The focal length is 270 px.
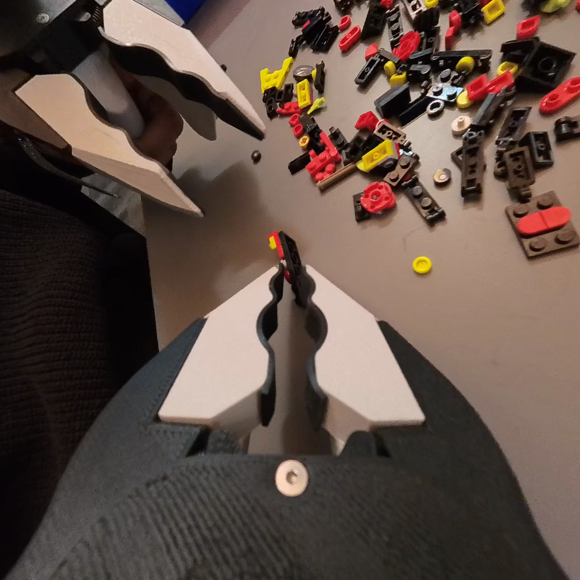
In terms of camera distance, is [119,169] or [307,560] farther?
[119,169]

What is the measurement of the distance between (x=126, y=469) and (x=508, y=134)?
180mm

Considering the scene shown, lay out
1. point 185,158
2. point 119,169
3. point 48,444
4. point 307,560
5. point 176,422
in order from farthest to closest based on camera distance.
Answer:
point 185,158
point 48,444
point 119,169
point 176,422
point 307,560

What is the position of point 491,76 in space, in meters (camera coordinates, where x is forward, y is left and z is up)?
(0.133, -0.100, 0.106)

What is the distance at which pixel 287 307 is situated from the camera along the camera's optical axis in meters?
0.166

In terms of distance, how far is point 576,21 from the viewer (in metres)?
0.119

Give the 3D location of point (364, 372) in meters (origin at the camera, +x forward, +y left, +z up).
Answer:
(0.074, -0.021, -0.023)

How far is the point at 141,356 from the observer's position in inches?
8.60

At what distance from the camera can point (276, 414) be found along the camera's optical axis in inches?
6.07

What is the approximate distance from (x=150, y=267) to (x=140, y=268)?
0.035 feet

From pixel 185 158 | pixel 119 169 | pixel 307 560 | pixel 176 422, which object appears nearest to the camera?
pixel 307 560

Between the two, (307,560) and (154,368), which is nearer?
(307,560)

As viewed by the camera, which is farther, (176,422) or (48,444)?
(48,444)

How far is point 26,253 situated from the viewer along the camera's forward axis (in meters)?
0.204

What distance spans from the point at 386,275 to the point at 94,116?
0.529ft

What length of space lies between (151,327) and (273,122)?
0.648ft

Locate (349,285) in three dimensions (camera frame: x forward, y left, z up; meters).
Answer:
(0.148, -0.033, 0.002)

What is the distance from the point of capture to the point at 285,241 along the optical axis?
6.33 inches

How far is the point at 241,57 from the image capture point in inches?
10.06

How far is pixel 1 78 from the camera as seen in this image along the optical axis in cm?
13.2

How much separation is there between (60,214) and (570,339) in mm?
344

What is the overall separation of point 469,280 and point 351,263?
0.184 feet

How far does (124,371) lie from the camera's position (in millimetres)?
203
